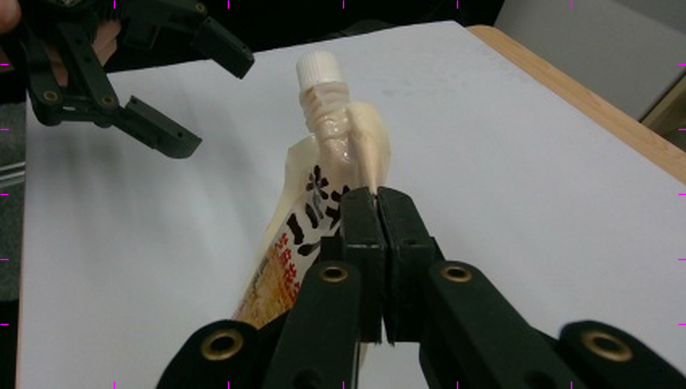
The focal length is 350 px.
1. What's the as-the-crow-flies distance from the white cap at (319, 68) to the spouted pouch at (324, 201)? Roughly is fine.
0.05 m or so.
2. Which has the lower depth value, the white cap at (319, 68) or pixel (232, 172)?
The white cap at (319, 68) sits closer.
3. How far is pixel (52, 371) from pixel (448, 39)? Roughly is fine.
approx 0.49 m
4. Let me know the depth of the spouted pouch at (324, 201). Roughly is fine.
Roughly 0.14 m.
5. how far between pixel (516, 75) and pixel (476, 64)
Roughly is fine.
That's roughly 0.05 m.
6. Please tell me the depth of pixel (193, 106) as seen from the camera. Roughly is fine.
The depth is 0.33 m.
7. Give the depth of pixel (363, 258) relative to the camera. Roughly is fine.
That's 0.08 m.
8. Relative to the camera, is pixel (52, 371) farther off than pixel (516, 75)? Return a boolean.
false
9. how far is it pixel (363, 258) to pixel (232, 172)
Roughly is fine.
roughly 0.22 m
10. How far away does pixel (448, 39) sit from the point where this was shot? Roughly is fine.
Approximately 0.45 m.
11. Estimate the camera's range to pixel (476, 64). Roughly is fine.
0.42 m from the camera.
